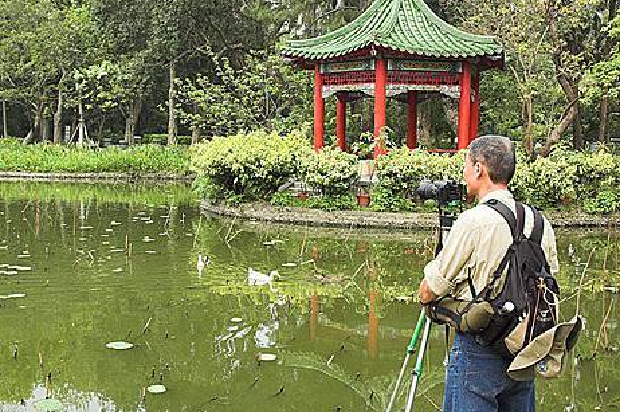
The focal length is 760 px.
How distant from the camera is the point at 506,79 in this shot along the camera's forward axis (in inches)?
790

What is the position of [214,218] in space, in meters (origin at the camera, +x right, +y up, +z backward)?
(-1.73, -0.22, -13.62)

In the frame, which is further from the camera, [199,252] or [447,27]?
[447,27]

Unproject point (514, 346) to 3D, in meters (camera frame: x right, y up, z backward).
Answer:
(0.64, -0.44, -2.39)

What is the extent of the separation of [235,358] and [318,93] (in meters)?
10.5

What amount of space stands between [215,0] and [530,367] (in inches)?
968

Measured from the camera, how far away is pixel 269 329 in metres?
6.08

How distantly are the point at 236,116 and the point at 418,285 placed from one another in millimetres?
15763

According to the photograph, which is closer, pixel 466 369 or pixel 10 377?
pixel 466 369

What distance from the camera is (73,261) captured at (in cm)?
882

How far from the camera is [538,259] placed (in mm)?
2462

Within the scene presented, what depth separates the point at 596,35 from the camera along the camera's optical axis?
20.6 m

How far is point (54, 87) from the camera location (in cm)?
3027

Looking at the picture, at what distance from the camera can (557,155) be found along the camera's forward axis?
14478 millimetres

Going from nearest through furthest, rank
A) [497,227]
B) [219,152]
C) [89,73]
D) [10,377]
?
[497,227] → [10,377] → [219,152] → [89,73]

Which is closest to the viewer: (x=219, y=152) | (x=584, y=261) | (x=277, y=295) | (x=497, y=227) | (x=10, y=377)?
(x=497, y=227)

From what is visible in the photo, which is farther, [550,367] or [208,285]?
[208,285]

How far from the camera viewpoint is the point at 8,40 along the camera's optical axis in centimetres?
2818

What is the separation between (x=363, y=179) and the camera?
1352 cm

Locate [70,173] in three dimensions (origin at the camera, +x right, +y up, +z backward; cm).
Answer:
(-747, 100, -2342)

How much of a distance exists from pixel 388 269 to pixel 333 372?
3.85 m

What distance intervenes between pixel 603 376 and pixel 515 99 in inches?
645

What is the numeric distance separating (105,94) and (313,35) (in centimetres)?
830
